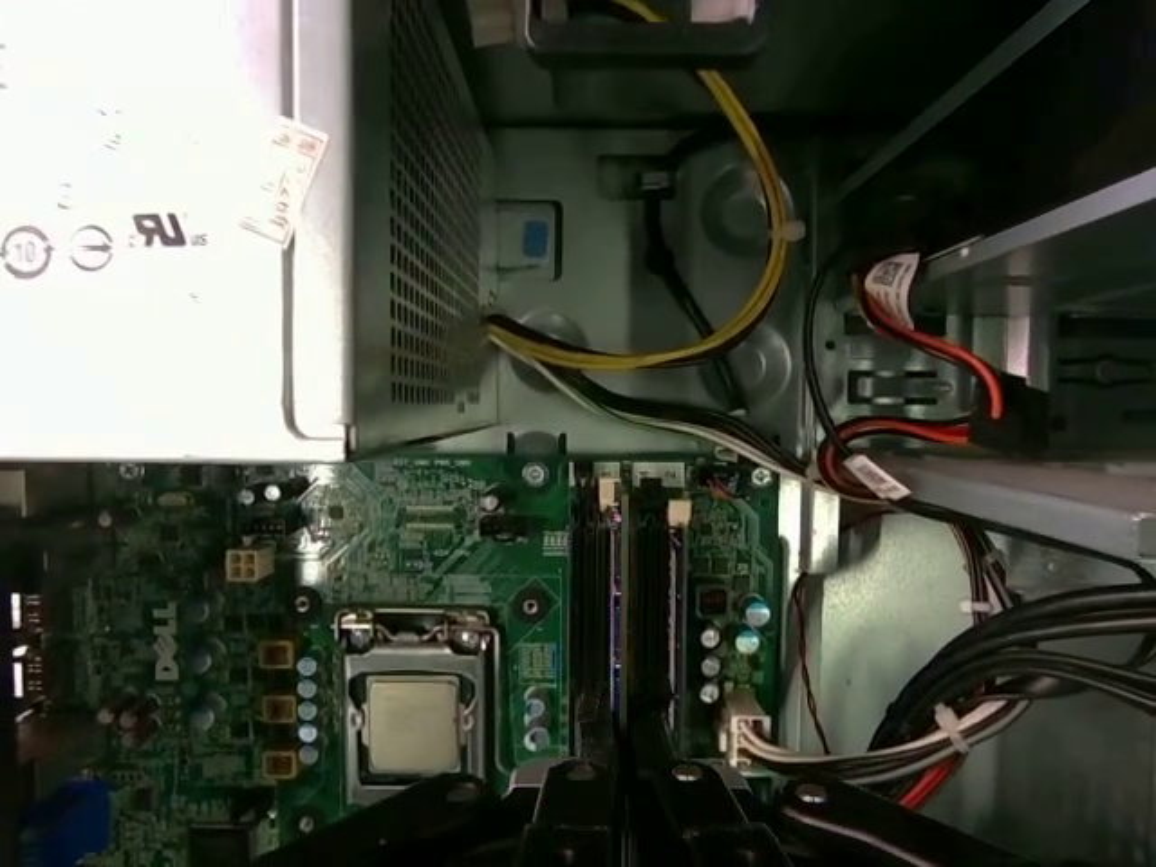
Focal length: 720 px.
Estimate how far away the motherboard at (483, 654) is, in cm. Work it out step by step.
Real size ≈ 24.2 cm
Edge pixels: (44, 668), (777, 646)
Size in pixels = √((777 − 44)² + (668 − 646)²) = 733 px
Distance from the camera = focal length × real size / size in pixels = 720 × 24.2 / 733 = 23.8 cm
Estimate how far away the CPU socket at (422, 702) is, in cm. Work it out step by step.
Real size ≈ 4.6 cm
Edge pixels: (348, 707), (492, 699)
Size in pixels = √((492 − 348)² + (707 − 699)²) = 144 px
Distance from the camera = focal length × real size / size in pixels = 720 × 4.6 / 144 = 23.0 cm
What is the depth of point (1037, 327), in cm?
23.2
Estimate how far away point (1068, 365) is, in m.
0.232
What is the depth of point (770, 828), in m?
0.099
